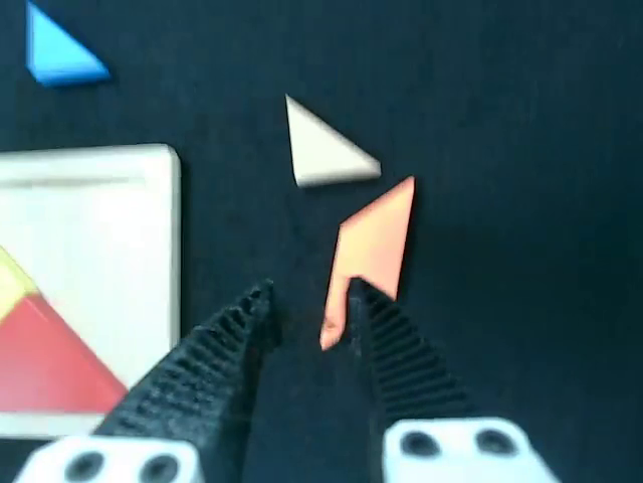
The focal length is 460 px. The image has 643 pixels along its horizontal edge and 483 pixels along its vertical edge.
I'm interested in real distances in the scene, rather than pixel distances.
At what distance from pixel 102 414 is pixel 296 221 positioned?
0.374 ft

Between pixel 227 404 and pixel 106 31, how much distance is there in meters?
0.196

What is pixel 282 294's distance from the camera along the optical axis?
193 mm

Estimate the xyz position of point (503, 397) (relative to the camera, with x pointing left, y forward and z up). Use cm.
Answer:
(-7.3, 17.9, -6.4)

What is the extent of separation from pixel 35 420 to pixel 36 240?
7.8cm

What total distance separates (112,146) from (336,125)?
10.2 centimetres

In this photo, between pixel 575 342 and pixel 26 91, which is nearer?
pixel 575 342

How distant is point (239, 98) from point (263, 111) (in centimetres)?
1.3

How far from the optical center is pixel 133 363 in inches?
7.72

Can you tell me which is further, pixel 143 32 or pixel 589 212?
pixel 143 32

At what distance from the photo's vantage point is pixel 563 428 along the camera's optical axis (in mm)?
175

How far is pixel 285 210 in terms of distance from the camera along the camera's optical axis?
196mm

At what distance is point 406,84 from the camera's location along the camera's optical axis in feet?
0.641

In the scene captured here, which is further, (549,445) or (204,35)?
(204,35)

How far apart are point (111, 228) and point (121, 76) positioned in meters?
0.070

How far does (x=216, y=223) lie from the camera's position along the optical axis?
0.199 m

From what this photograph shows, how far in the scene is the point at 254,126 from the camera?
0.201 meters

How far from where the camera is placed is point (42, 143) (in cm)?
21.3

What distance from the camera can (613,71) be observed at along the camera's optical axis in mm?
187

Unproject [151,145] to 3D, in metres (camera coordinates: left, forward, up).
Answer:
(0.074, 0.206, 0.040)

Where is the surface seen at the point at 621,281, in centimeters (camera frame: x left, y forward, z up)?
(-11.9, 17.8, -1.8)
